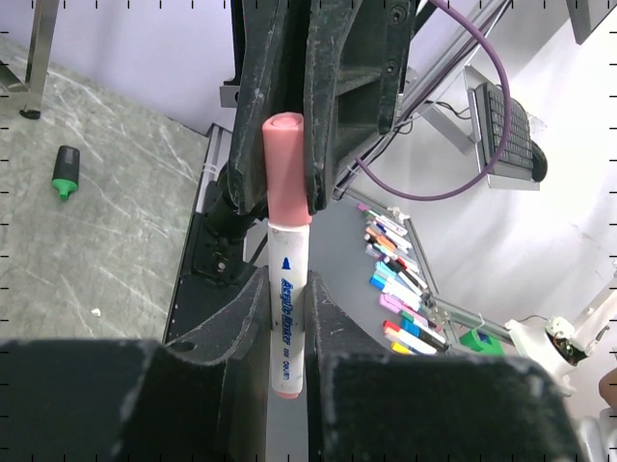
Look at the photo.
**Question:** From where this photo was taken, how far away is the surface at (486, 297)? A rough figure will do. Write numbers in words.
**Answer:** one hundred forty-five centimetres

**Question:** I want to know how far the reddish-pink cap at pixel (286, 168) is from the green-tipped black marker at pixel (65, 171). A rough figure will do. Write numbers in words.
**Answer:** forty-seven centimetres

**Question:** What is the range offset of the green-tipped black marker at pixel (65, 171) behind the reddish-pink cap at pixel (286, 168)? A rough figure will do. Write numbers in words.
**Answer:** thirty-seven centimetres

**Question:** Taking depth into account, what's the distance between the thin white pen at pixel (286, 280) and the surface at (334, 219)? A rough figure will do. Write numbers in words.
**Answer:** sixty-eight centimetres

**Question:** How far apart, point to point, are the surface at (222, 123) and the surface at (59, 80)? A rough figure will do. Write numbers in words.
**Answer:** twenty-eight centimetres

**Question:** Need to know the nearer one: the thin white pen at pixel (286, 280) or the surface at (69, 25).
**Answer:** the thin white pen at pixel (286, 280)

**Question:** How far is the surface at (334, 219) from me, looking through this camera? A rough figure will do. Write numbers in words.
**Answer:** eighty centimetres

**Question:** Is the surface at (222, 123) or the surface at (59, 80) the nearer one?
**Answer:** the surface at (59, 80)

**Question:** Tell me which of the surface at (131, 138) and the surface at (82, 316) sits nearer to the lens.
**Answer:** the surface at (82, 316)

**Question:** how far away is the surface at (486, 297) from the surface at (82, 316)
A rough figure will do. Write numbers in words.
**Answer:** one hundred forty-two centimetres

